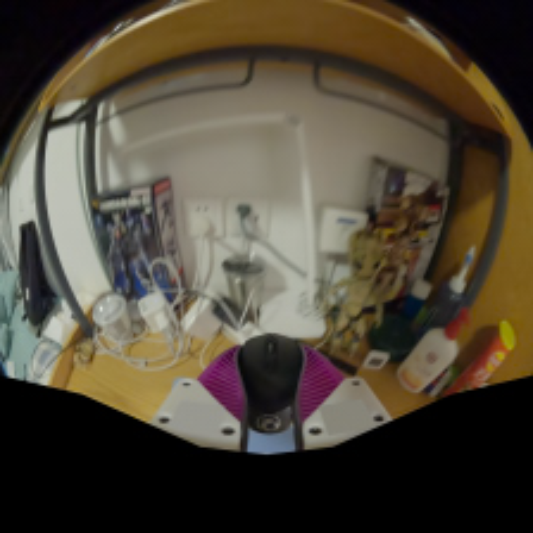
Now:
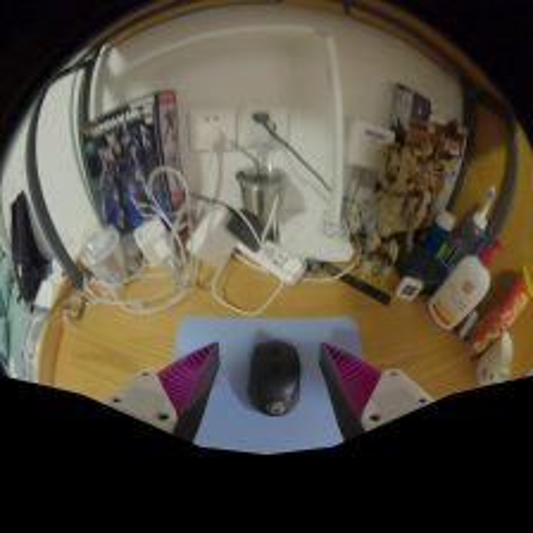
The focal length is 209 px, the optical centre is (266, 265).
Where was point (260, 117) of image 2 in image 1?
[242, 211]
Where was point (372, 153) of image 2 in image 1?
[344, 239]
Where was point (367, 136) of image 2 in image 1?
[338, 224]
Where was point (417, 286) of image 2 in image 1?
[383, 358]
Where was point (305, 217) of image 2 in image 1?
[286, 296]
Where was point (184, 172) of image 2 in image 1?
[181, 256]
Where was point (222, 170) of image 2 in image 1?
[213, 255]
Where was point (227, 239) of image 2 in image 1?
[213, 320]
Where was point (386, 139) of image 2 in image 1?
[358, 223]
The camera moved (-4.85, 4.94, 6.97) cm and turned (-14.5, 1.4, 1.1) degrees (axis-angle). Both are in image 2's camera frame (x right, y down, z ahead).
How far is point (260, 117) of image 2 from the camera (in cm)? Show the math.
Match in image 1: (242, 211)
Lens distortion: too large to triangulate
Depth by eye ≈ 29.0 cm
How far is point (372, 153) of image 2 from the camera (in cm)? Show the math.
Match in image 1: (344, 239)
Lens distortion: too large to triangulate
Depth by eye ≈ 29.5 cm
